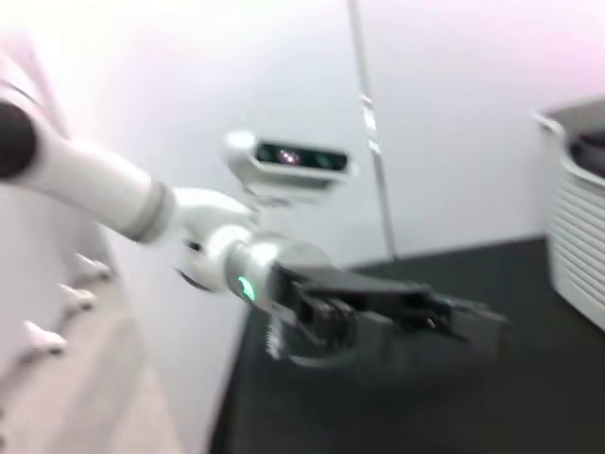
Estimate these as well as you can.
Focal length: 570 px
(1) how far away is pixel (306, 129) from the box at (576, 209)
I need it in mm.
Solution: 332mm
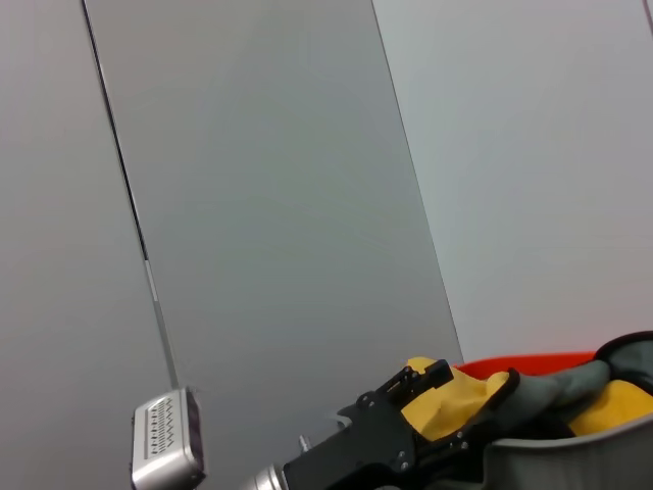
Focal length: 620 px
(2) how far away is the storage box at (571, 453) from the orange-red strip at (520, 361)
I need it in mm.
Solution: 384mm
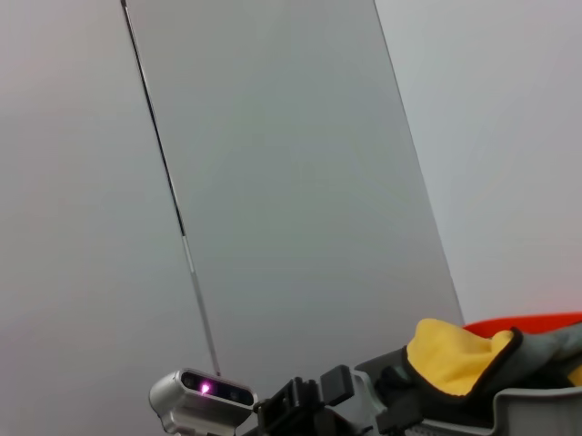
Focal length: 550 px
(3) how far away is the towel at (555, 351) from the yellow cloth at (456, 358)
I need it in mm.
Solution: 94mm
